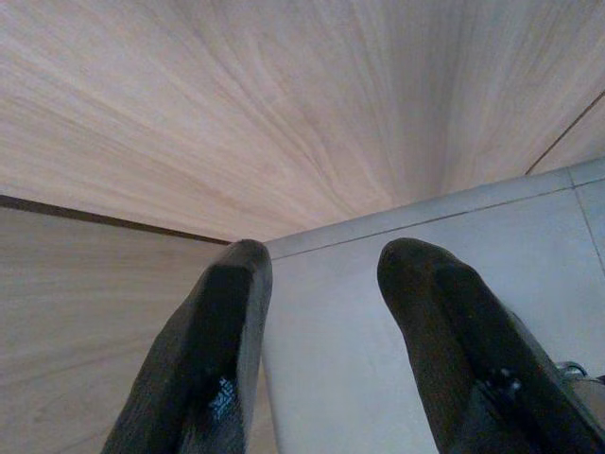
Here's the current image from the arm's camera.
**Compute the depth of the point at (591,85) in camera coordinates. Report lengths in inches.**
roughly 13.5 inches

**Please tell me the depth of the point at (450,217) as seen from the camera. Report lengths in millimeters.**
roughly 671 millimeters

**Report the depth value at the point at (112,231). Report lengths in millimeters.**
roughly 442 millimeters

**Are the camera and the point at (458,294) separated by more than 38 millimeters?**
yes

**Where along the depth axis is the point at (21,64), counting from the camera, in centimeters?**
roughly 18.0 centimeters

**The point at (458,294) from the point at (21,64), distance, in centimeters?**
roughly 21.4 centimeters

